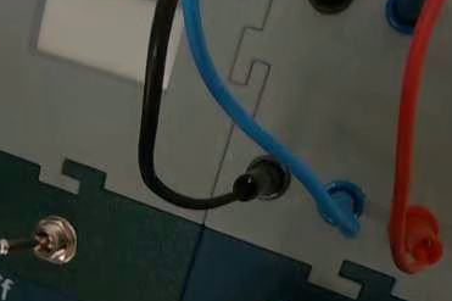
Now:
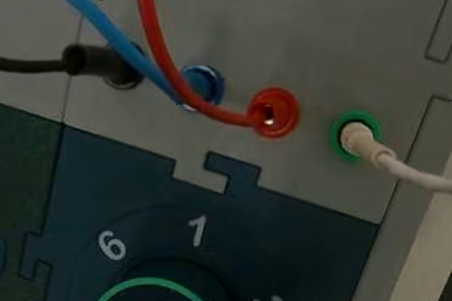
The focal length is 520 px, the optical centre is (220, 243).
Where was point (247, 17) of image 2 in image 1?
[392, 141]
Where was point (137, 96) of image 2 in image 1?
[280, 205]
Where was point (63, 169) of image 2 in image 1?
[200, 267]
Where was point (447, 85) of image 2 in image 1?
out of view
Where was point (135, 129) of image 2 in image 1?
[274, 235]
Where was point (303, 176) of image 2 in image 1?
[438, 288]
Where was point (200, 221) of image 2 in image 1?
out of view
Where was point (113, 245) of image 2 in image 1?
out of view
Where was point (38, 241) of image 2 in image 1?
out of view
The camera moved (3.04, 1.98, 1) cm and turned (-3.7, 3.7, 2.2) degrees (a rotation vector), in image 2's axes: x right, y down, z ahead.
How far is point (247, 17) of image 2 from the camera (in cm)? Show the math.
Match in image 1: (392, 141)
Lens distortion: small
Without the rotation = (392, 141) rotated by (3.7, -3.7, -2.2) degrees = (353, 102)
Shift in x = 353 - 247 = 106 px
Pixels from centre = 353 - 220 = 133 px
Depth = (focal length * move right - pixels from centre * move ahead) / shift = (520 * 3.04 - 133 * 1) / 106 = (1580.8 - 133) / 106 = 1447.8 / 106 = 13.7 cm
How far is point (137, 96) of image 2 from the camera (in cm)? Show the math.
Match in image 1: (280, 205)
Lens distortion: small
Without the rotation = (280, 205) rotated by (3.7, -3.7, -2.2) degrees = (244, 170)
Shift in x = 244 - 137 = 107 px
Pixels from centre = 244 - 220 = 24 px
Depth = (focal length * move right - pixels from centre * move ahead) / shift = (520 * 3.04 - 24 * 1) / 107 = (1580.8 - 24) / 107 = 1556.8 / 107 = 14.5 cm
